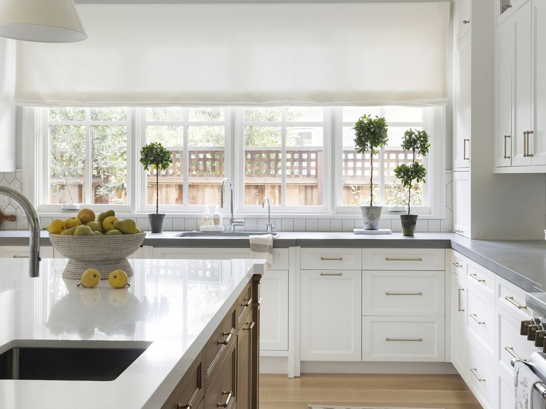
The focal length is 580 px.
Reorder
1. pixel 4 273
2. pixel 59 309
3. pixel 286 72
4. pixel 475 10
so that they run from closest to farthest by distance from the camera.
pixel 59 309 → pixel 4 273 → pixel 475 10 → pixel 286 72

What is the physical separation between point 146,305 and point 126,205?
3.05m

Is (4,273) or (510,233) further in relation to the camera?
(510,233)

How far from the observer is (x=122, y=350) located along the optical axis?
51.9 inches

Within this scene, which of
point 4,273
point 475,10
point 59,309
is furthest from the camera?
point 475,10

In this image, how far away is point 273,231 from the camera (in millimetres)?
4340

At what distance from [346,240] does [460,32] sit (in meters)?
1.65

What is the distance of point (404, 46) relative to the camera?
420 centimetres

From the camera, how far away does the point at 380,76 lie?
422 cm

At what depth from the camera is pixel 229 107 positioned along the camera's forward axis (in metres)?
4.38

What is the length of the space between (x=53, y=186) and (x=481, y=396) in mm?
3499

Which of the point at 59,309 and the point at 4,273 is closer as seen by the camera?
the point at 59,309

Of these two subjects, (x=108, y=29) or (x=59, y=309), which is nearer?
(x=59, y=309)

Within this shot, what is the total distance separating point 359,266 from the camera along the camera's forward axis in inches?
147

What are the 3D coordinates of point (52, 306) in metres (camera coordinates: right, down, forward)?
(-0.62, 0.29, 1.65)

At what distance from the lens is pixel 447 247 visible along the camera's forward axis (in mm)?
3669

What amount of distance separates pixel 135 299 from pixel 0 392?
2.53 feet

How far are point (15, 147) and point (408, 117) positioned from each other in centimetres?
304

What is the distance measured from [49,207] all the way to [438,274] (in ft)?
9.91

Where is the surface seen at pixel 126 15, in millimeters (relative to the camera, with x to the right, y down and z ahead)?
(-1093, -1415, 4370)

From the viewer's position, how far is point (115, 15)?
4374mm

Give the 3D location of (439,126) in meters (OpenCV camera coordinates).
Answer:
(1.26, -0.59, 4.30)

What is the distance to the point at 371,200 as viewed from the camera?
13.4 ft
